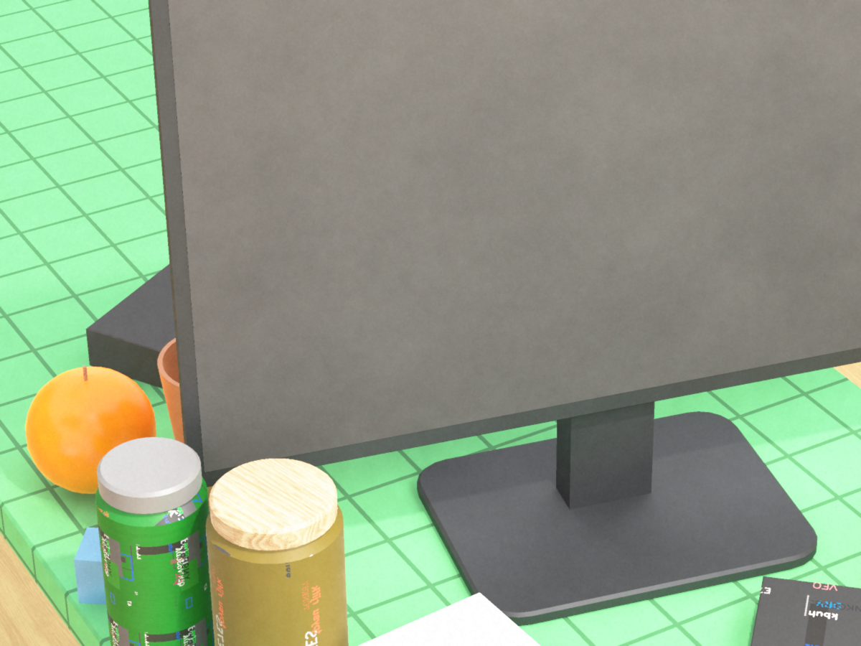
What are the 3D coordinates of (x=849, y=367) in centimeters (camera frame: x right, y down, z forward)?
(51.4, 5.5, 305.6)

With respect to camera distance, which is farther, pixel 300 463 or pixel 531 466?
pixel 531 466

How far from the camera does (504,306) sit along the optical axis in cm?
145.9

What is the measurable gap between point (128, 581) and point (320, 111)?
0.951 feet

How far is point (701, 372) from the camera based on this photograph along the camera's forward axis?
1.53 m

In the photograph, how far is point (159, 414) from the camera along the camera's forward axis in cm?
168.2

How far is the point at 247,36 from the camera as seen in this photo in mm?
1321

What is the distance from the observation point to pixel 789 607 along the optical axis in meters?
1.45

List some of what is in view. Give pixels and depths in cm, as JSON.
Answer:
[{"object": "monitor", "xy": [517, 262], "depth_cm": 144.6}]

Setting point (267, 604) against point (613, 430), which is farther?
point (613, 430)

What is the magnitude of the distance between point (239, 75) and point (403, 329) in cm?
19.8

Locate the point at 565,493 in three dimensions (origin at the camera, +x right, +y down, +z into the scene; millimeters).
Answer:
(85, 107, 1568)

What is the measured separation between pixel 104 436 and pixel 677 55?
0.44 m

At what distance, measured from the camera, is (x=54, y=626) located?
8.696 ft

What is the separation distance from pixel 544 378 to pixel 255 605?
0.779ft

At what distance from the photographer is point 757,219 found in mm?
1483

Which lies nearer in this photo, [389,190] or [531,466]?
[389,190]

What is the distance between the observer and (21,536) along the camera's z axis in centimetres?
157.3
